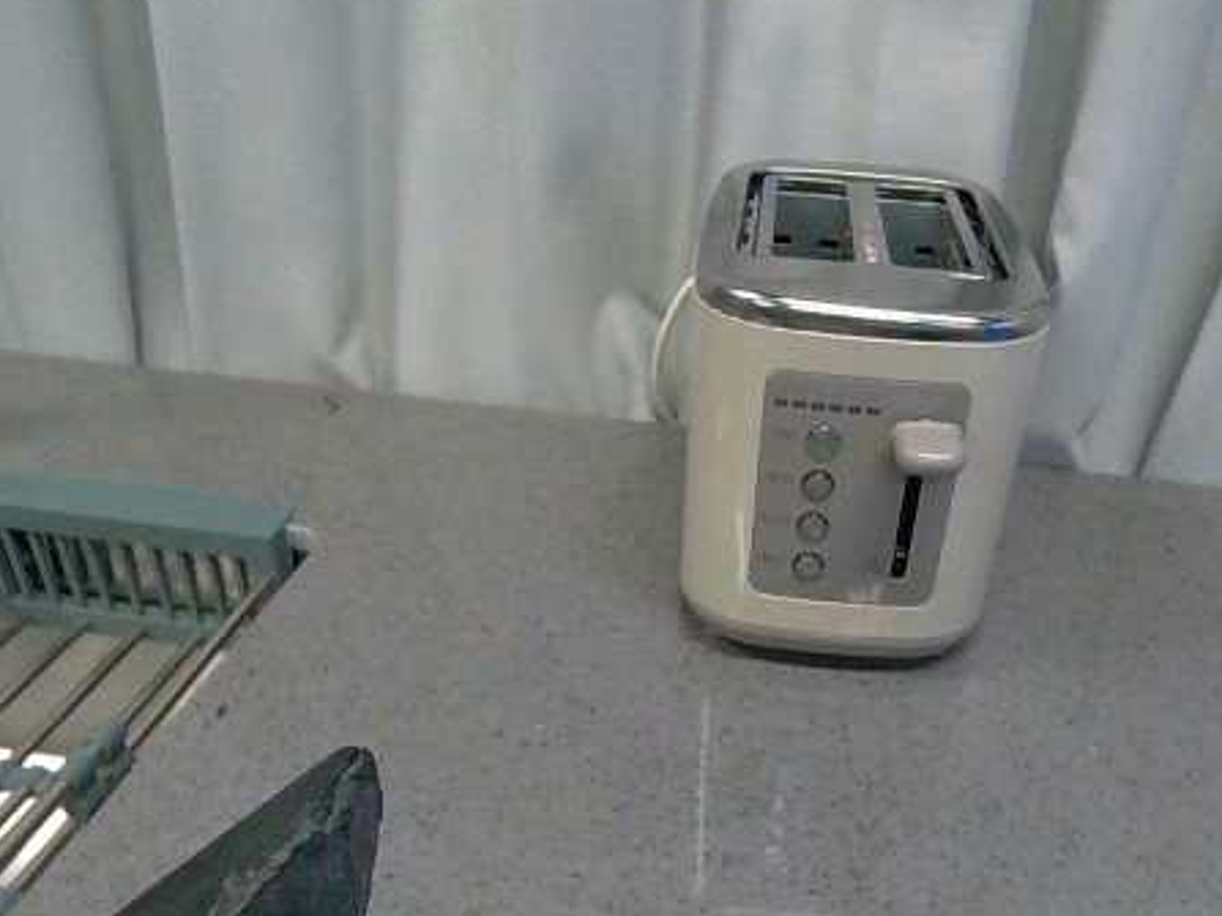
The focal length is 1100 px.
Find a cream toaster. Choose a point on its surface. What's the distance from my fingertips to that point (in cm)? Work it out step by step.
Where the fingertips would meet: at (816, 818), depth ≈ 10.2 cm
Cream toaster: at (870, 299), depth ≈ 43.3 cm
Forward = object depth - fingertip depth = 43.3 - 10.2 = 33.1 cm
Right of the fingertips ≈ 5.1 cm
Down from the fingertips ≈ -13.6 cm
Straight-line distance = √(forward² + right² + down²) = √(33.1² + 5.1² + (-13.6)²) = 36.1 cm
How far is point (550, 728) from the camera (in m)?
0.483
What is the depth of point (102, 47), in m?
0.687
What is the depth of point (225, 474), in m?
0.664
